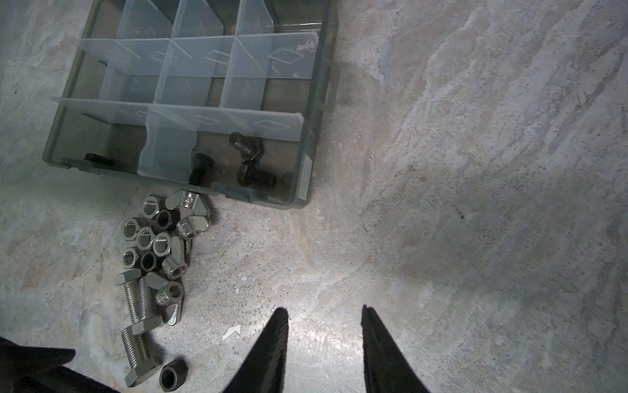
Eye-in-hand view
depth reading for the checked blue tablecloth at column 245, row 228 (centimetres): not in this picture
the smoky-grey organiser case at column 306, row 171 depth estimate (centimetres): 18.8
